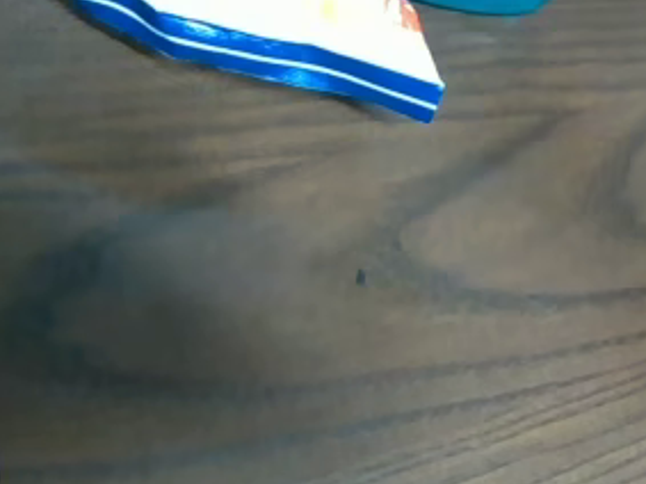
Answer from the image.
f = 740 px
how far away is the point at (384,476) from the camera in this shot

0.222 meters.

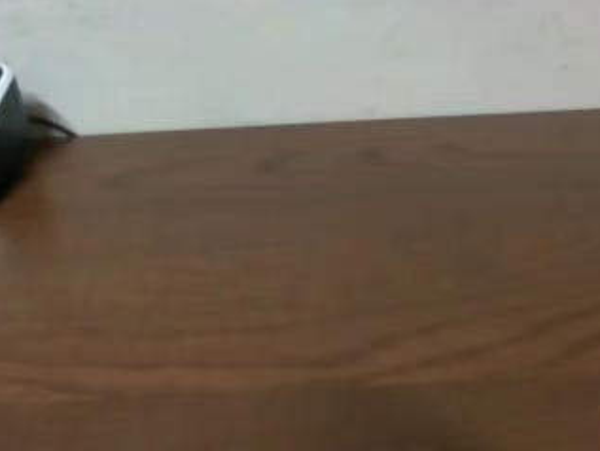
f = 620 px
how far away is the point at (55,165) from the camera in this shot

0.551 meters.

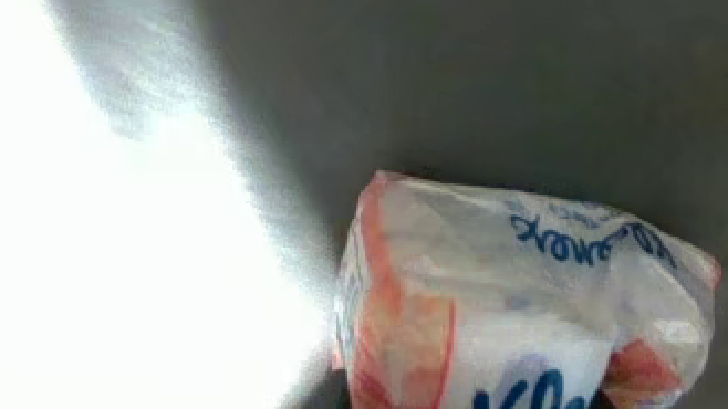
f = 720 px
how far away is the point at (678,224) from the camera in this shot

0.100 meters.

